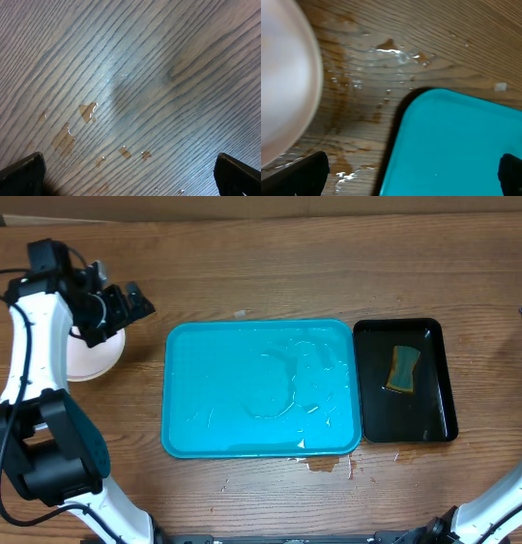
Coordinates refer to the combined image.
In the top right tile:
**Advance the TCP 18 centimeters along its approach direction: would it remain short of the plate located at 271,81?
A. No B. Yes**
A. No

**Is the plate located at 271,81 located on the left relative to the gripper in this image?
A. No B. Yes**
B. Yes

